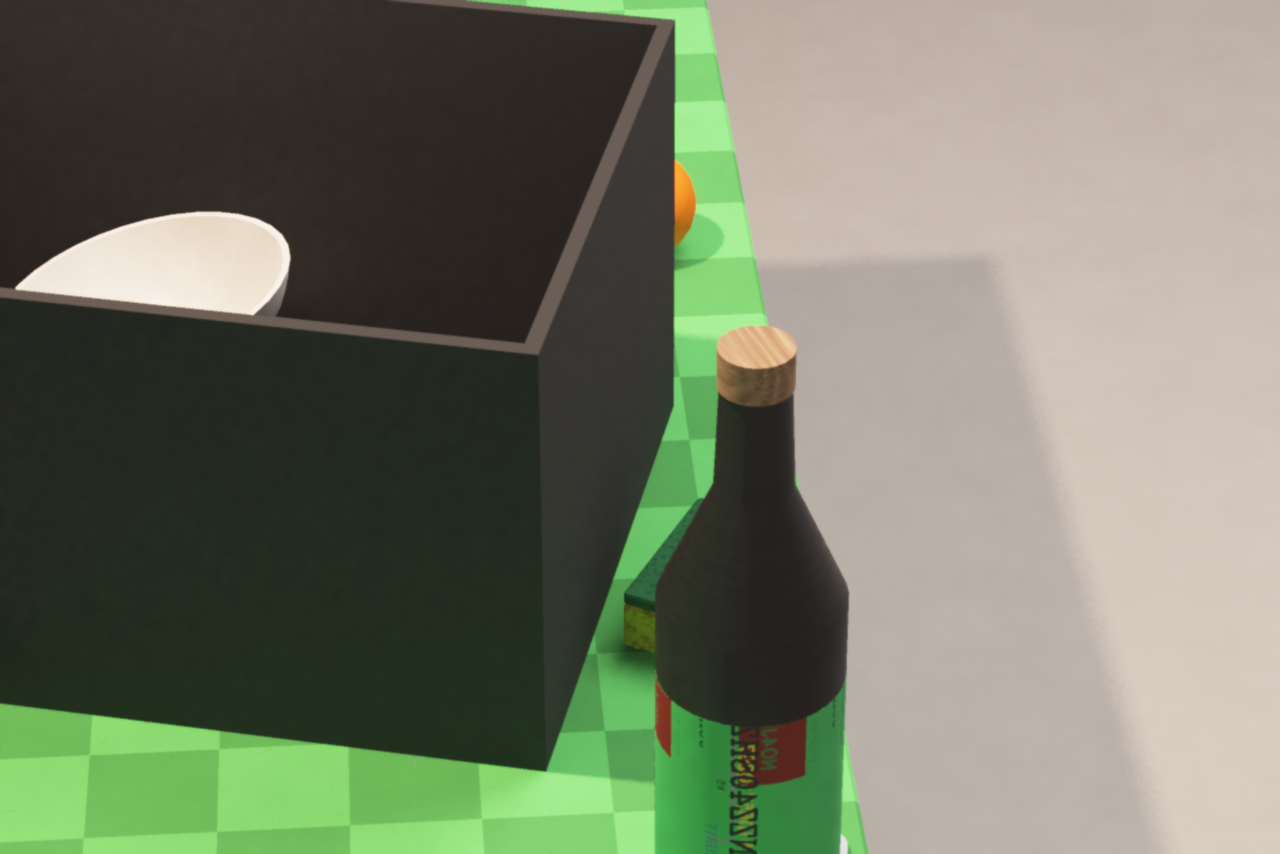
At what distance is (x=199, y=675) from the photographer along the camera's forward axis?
5.673 feet

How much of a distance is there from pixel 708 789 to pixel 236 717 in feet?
0.973

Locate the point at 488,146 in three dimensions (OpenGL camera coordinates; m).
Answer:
(-0.074, 0.137, -1.893)

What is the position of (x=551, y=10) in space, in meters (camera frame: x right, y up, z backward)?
(-0.042, 0.199, -1.850)

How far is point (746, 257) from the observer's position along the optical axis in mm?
2084

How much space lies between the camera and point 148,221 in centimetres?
185.1

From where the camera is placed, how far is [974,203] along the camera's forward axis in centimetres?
348.5

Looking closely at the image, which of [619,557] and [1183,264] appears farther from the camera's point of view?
[1183,264]

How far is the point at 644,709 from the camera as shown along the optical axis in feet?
5.766

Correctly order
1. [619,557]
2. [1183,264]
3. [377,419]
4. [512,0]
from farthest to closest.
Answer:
[1183,264] > [512,0] > [619,557] > [377,419]

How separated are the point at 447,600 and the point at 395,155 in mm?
311

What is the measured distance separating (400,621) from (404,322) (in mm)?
304

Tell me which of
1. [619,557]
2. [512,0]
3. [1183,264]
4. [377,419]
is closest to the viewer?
[377,419]

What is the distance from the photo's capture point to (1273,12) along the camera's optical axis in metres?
3.789

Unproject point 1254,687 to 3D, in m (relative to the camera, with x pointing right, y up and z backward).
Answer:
(0.459, -0.194, -2.895)

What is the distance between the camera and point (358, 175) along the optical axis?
6.289ft

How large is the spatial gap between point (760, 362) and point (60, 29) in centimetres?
59.2

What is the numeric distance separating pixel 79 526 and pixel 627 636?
26.3 cm

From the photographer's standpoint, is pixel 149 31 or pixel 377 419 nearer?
pixel 377 419

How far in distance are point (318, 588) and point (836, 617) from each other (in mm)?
287

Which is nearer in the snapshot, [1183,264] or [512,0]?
[512,0]

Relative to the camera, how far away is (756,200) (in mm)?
3490

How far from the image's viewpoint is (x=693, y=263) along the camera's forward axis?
2079 millimetres
